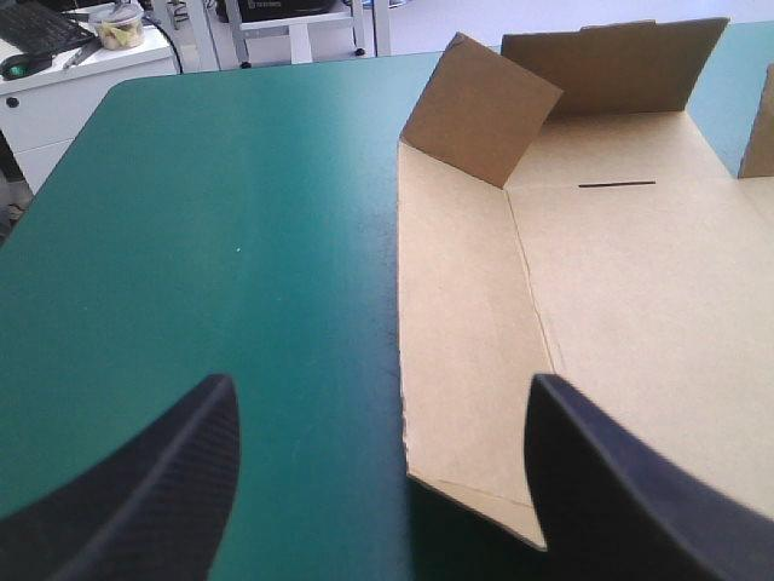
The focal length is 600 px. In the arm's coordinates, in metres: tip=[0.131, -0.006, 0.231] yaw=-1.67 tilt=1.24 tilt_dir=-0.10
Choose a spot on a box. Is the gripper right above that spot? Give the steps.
Box: pixel (582, 242)
Going straight down, the gripper lands: below the image
Error right in the image ≈ 0.145 m
Error up in the image ≈ 0.264 m
Image right, in the arm's axes = (cos(yaw), sin(yaw)) = (cos(-1.67), sin(-1.67)) = (-0.099, -0.995)
Image up, in the arm's axes = (-sin(yaw), cos(yaw)) = (0.995, -0.099)
Move = error right × image right + error up × image up = 0.145 × (-0.099, -0.995) + 0.264 × (0.995, -0.099) = (0.248, -0.170) m
New position = tip + move = (0.131, -0.006) + (0.248, -0.170) = (0.379, -0.176) m
Length of the move = √(0.248² + (-0.170)²) = 0.301 m
Lined up (within 0.02 m)? 0.301 ≥ 0.02, so no
